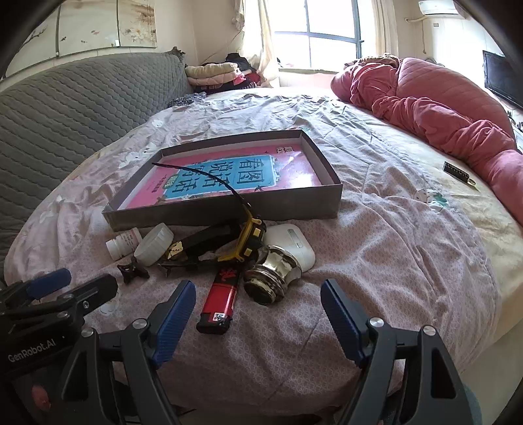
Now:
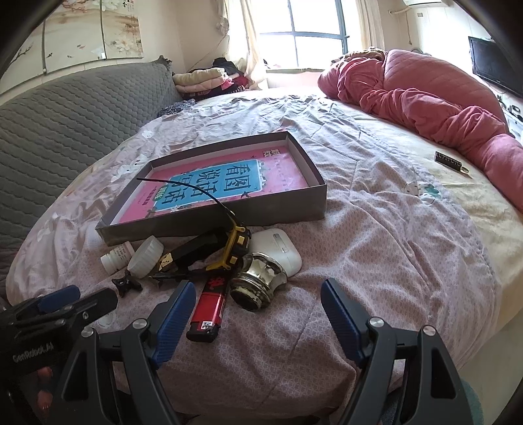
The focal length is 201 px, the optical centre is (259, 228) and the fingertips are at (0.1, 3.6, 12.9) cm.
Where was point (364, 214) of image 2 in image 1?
[376, 217]
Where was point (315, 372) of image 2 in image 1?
[325, 369]
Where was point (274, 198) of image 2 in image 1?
[289, 193]
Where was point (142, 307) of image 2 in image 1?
[148, 295]
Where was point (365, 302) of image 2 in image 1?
[377, 301]
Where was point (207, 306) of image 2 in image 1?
[218, 297]
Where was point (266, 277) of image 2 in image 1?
[282, 270]
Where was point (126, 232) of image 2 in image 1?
[133, 219]
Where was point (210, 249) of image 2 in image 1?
[221, 240]
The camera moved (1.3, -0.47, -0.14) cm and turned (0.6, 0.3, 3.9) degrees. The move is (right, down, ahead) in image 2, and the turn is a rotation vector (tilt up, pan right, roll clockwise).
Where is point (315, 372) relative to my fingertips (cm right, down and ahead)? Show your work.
Same point in image 1: (325, 369)
Lens distortion: too large to triangulate
Depth by eye ≈ 11.1 cm
Right of the camera ≈ 3.9 cm
Down from the camera ≈ 10.1 cm
From the fingertips = (right, down, depth) - fingertips = (3.9, 10.1, 11.1) - (0.1, 3.6, 12.9) = (3.8, 6.5, -1.8) cm
Would the fingertips close on that exact spot? no
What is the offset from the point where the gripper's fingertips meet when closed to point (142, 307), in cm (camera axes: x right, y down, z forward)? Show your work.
Same point in image 1: (148, 295)
Lens distortion: too large to triangulate
Depth by eye ≈ 15.7 cm
Right of the camera ≈ -11.1 cm
Down from the camera ≈ 7.4 cm
From the fingertips = (right, down, depth) - fingertips = (-11.1, 7.4, 15.7) - (0.1, 3.6, 12.9) = (-11.2, 3.8, 2.8) cm
Would the fingertips close on that exact spot? no
